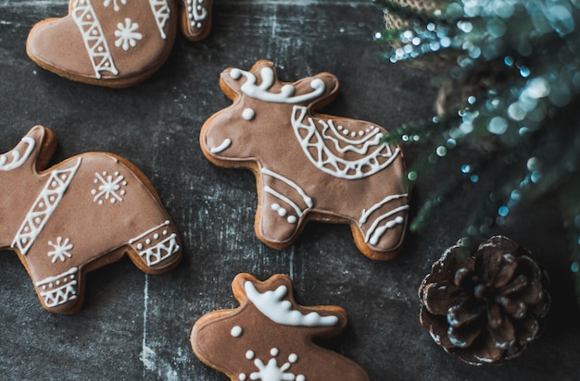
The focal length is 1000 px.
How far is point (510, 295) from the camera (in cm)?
38.3
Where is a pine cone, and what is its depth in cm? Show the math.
Position in the image: (485, 301)
Edge pixels: (422, 325), (546, 278)
Size in the image = √((546 - 422)² + (325 - 278)²) = 133 px
Physical size ≈ 5.1 cm
Depth = focal length × physical size / size in the image = 1000 × 5.1 / 133 = 38.3 cm
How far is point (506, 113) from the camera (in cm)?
31.7
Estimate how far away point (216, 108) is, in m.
0.42
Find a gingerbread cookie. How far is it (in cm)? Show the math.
Position in the image: (309, 160)
Edge pixels: (220, 86), (402, 234)
Size in the image = √((402 - 220)² + (234 - 86)²) = 235 px
Physical size ≈ 9.5 cm
Depth = focal length × physical size / size in the image = 1000 × 9.5 / 235 = 40.4 cm
